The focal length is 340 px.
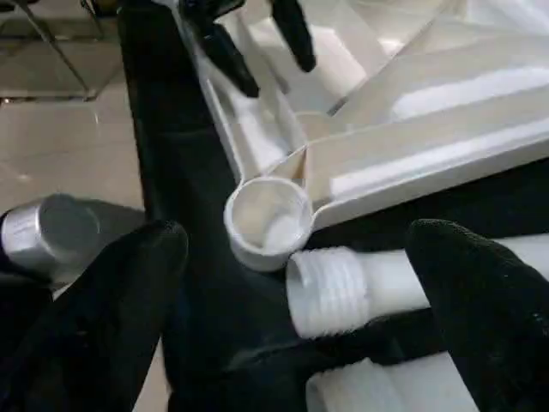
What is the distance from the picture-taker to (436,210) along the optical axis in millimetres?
268

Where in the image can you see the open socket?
(267, 219)

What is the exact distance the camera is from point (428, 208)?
10.61 inches

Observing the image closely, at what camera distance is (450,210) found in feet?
0.884
